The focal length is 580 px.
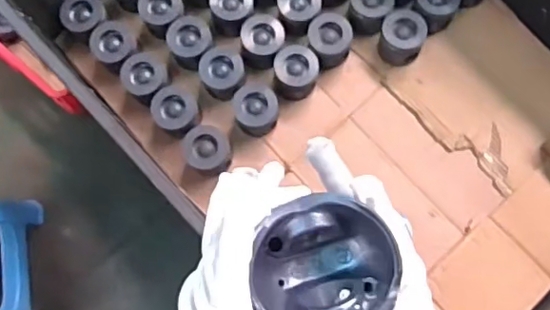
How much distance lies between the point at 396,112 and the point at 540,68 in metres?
0.28

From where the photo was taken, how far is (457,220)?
3.570 ft

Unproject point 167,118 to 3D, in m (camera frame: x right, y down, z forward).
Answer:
(-0.204, -0.070, 1.098)

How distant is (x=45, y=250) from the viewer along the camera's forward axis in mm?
1487

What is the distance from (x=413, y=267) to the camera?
1.195 feet

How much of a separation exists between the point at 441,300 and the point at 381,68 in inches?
18.11

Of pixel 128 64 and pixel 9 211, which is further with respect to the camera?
pixel 9 211

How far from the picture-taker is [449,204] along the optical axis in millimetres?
1096

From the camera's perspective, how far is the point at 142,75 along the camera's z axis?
1.11 m

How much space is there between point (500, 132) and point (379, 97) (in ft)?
0.79

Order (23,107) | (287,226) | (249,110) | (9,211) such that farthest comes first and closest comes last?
(23,107) → (9,211) → (249,110) → (287,226)

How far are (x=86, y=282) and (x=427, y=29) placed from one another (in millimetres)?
1002

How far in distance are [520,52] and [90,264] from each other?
1093 mm

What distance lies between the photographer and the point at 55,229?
149.2cm

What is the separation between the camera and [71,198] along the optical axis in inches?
58.60

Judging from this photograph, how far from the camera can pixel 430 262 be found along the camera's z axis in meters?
1.07

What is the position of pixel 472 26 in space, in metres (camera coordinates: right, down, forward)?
(0.386, -0.252, 1.129)

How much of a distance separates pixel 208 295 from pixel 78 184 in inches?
49.28

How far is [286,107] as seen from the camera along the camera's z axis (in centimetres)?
115.6

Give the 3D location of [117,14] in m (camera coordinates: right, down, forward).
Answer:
(-0.326, -0.290, 1.194)

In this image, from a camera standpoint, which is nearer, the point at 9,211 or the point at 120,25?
the point at 120,25

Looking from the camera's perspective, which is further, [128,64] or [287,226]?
[128,64]

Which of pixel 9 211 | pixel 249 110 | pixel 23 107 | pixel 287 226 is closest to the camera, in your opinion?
pixel 287 226
